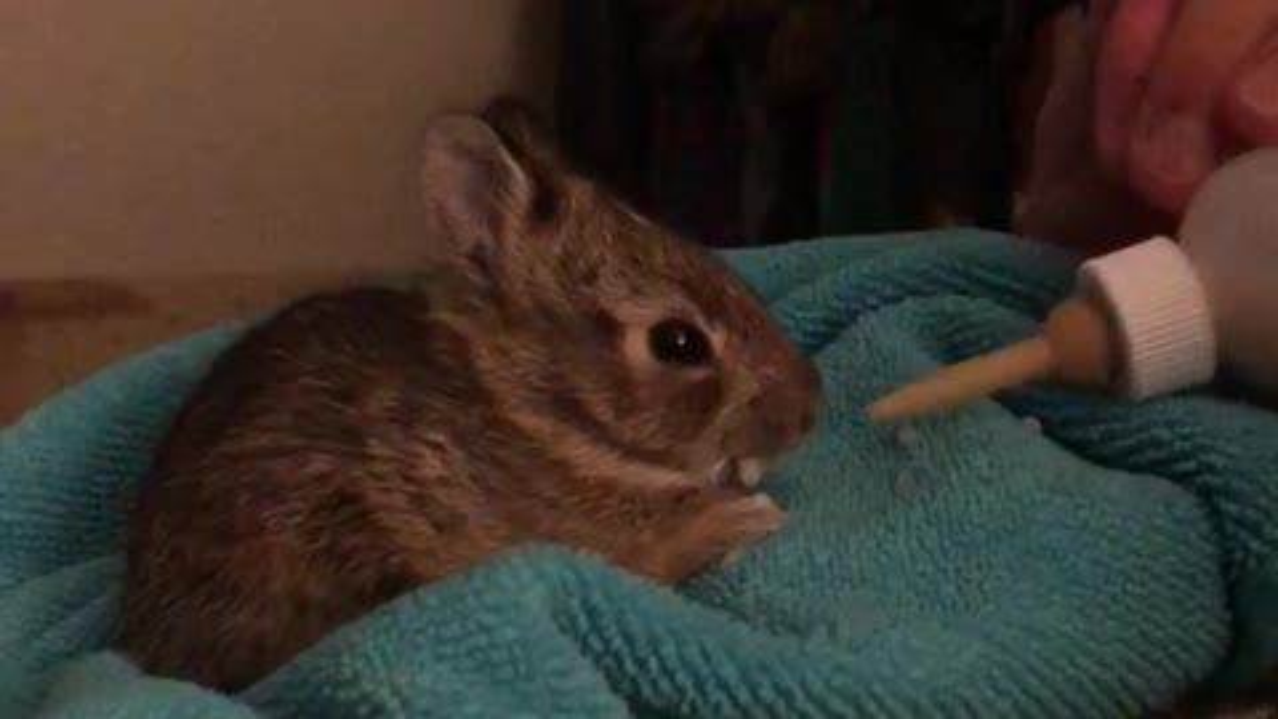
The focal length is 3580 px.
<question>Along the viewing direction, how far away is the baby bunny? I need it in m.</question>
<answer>It's 0.600 meters away.</answer>
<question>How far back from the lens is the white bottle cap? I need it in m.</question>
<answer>The white bottle cap sits about 0.587 meters away.</answer>
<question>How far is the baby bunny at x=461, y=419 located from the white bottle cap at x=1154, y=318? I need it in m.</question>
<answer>About 0.116 meters.</answer>
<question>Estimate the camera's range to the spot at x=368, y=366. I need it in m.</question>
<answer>Looks like 0.603 meters.</answer>
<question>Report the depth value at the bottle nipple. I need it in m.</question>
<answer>Estimated at 0.598 meters.</answer>
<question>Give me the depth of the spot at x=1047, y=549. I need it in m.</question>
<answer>The spot at x=1047, y=549 sits about 0.572 meters away.</answer>
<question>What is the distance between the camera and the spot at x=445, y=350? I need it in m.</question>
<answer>It's about 0.611 meters away.</answer>
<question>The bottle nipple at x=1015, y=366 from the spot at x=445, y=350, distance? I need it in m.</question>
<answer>Somewhere around 0.097 meters.</answer>
